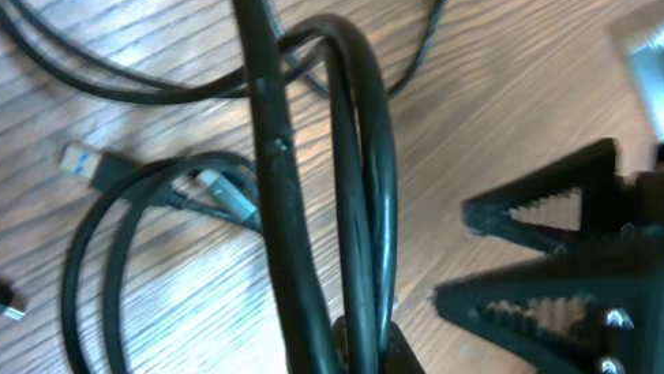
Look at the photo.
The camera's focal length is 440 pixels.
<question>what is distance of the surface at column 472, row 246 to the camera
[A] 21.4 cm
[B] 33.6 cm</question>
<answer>[B]</answer>
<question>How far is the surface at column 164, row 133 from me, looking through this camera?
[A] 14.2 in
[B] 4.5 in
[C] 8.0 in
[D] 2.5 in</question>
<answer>[C]</answer>
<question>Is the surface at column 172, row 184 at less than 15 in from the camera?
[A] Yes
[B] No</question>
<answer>[A]</answer>
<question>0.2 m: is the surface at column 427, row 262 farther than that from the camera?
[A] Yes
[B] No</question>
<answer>[A]</answer>
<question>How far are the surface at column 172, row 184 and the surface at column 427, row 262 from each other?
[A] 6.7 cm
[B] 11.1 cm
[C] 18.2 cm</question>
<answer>[C]</answer>
